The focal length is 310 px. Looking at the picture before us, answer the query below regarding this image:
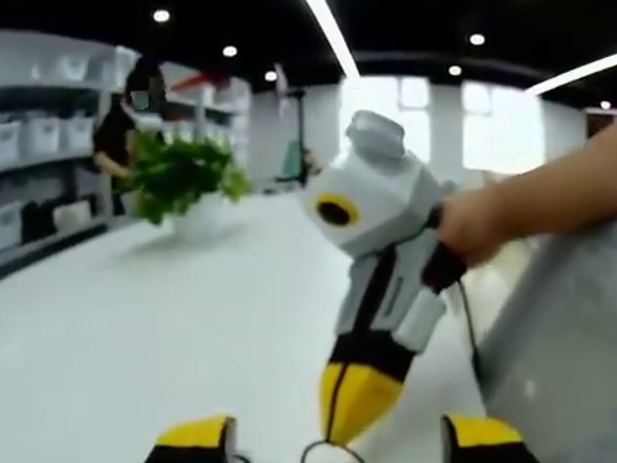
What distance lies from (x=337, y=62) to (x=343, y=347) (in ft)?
17.31

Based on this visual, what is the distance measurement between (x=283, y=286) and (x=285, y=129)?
5028 mm

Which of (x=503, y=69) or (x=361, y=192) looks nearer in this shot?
(x=361, y=192)

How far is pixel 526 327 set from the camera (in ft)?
0.76

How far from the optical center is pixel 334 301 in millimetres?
425

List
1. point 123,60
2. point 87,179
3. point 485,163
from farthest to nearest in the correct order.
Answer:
point 485,163, point 87,179, point 123,60

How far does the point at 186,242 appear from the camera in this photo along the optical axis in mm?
821

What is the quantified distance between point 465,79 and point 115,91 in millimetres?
5116

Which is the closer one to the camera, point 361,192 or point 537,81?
point 361,192

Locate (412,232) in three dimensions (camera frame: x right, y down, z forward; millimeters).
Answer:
(62, 0, 181)

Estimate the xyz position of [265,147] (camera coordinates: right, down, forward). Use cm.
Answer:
(-74.2, -147.2, 527.6)

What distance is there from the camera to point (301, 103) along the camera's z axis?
7.046 feet

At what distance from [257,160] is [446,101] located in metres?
3.41

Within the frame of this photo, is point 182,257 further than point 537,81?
No

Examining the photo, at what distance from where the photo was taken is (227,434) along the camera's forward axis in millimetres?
85

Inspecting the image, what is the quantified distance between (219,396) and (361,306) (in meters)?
0.16

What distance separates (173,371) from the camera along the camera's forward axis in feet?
0.91

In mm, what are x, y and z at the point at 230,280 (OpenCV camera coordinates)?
(-135, 82, 525)

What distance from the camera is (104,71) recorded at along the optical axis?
1.92 meters

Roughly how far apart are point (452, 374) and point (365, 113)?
0.24m

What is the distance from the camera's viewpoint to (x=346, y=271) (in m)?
0.54

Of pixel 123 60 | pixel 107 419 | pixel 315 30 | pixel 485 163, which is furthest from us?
pixel 485 163

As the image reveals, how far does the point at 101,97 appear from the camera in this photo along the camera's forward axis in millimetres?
1880
